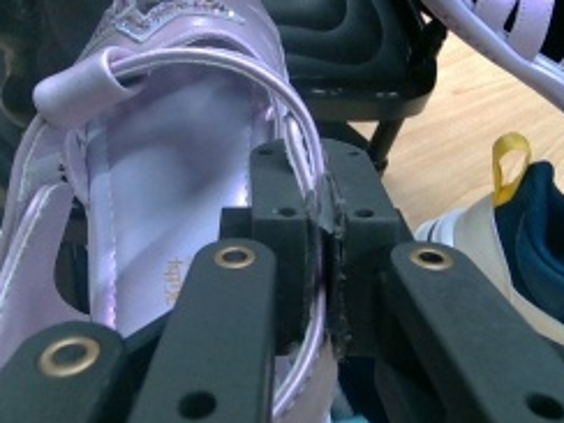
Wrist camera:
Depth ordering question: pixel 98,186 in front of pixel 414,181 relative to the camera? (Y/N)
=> Y
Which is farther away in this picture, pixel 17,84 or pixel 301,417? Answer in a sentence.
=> In this photo, of pixel 17,84 and pixel 301,417, the more distant one is pixel 17,84.
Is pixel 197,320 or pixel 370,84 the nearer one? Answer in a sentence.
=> Between pixel 197,320 and pixel 370,84, the one more in the foreground is pixel 197,320.
